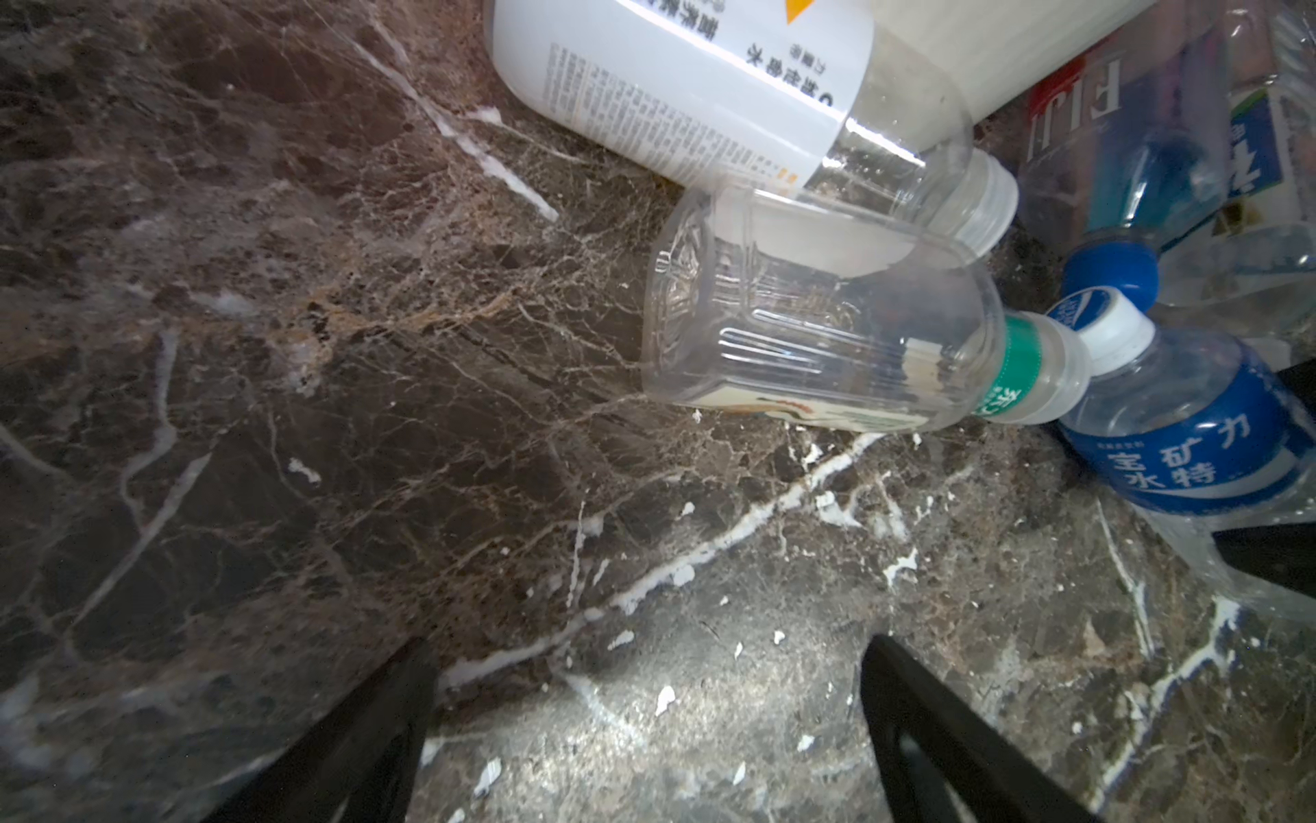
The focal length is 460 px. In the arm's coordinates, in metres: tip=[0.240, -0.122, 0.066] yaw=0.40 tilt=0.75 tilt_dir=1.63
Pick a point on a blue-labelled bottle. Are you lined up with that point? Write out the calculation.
Blue-labelled bottle: at (1126, 164)
Where the gripper would land if lowered straight down: (586, 610)
Error right in the image ≈ 0.220 m
Error up in the image ≈ 0.163 m
Image right, in the arm's axes = (cos(yaw), sin(yaw)) = (cos(0.40), sin(0.40)) = (0.921, 0.389)
Image up, in the arm's axes = (-sin(yaw), cos(yaw)) = (-0.389, 0.921)
Move = error right · image right + error up · image up = 0.220 · (0.921, 0.389) + 0.163 · (-0.389, 0.921) = (0.139, 0.236) m
Goal = tip + move = (0.240, -0.122) + (0.139, 0.236) = (0.379, 0.114) m
Distance to move = √(0.139² + 0.236²) = 0.274 m
Lined up (within 0.02 m)? 0.274 ≥ 0.02, so no
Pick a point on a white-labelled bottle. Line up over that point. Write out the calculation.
White-labelled bottle: at (820, 315)
Where the gripper would land if lowered straight down: (586, 610)
Error right in the image ≈ 0.048 m
Error up in the image ≈ 0.076 m
Image right, in the arm's axes = (cos(yaw), sin(yaw)) = (cos(0.40), sin(0.40)) = (0.921, 0.389)
Image up, in the arm's axes = (-sin(yaw), cos(yaw)) = (-0.389, 0.921)
Move = error right · image right + error up · image up = 0.048 · (0.921, 0.389) + 0.076 · (-0.389, 0.921) = (0.015, 0.089) m
Goal = tip + move = (0.240, -0.122) + (0.015, 0.089) = (0.255, -0.033) m
Distance to move = √(0.015² + 0.089²) = 0.090 m
Lined up before moving (within 0.02 m)? 0.090 ≥ 0.02, so no
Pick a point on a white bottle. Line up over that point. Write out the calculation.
White bottle: at (783, 92)
Where the gripper would land if lowered straight down: (586, 610)
Error right in the image ≈ 0.040 m
Error up in the image ≈ 0.135 m
Image right, in the arm's axes = (cos(yaw), sin(yaw)) = (cos(0.40), sin(0.40)) = (0.921, 0.389)
Image up, in the arm's axes = (-sin(yaw), cos(yaw)) = (-0.389, 0.921)
Move = error right · image right + error up · image up = 0.040 · (0.921, 0.389) + 0.135 · (-0.389, 0.921) = (-0.016, 0.140) m
Goal = tip + move = (0.240, -0.122) + (-0.016, 0.140) = (0.224, 0.018) m
Distance to move = √((-0.016)² + 0.140²) = 0.141 m
Lined up before moving (within 0.02 m)? 0.141 ≥ 0.02, so no
